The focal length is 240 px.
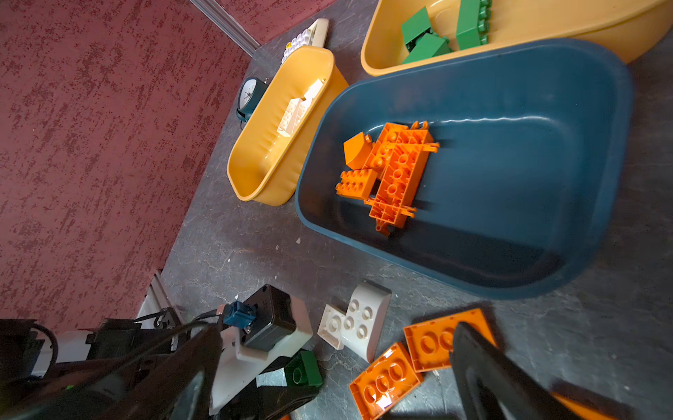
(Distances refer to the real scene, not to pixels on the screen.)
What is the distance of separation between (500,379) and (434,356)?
0.138 meters

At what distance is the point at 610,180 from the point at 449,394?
169 mm

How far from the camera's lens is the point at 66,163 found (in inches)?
21.45

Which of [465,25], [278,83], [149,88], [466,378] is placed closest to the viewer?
[466,378]

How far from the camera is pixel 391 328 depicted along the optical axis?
22.6 cm

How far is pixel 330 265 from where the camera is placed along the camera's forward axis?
29.7 centimetres

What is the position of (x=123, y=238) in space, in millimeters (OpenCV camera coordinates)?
(-568, 82, 639)

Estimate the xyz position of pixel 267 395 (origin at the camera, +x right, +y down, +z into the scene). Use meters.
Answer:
(-0.055, 0.151, 0.201)

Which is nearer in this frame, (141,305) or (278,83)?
(278,83)

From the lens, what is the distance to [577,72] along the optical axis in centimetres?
14.9

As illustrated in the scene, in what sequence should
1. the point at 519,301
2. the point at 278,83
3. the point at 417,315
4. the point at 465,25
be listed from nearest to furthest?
the point at 519,301 < the point at 417,315 < the point at 465,25 < the point at 278,83

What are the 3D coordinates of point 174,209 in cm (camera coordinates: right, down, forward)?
(-47.8, 1.0, 71.5)

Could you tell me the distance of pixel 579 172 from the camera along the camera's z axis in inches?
6.52

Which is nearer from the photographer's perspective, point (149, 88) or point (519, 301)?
point (519, 301)

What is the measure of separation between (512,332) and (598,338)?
43 mm

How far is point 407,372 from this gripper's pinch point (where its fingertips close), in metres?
0.144

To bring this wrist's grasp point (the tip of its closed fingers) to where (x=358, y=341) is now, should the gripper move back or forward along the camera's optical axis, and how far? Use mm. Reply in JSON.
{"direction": "forward", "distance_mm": 128}

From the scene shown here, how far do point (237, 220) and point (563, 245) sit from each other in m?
0.480

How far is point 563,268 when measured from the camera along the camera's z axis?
4.62 inches

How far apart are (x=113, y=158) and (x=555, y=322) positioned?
2.810 ft

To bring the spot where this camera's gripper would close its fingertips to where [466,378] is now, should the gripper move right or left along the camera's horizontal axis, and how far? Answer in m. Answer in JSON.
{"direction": "right", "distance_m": 0.048}

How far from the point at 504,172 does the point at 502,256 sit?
0.222ft

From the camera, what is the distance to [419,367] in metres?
0.192

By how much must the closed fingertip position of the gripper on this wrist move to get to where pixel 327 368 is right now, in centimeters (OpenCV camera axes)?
(-0.6, 11.3, 16.0)

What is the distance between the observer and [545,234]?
17.3cm

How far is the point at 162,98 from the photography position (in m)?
0.655
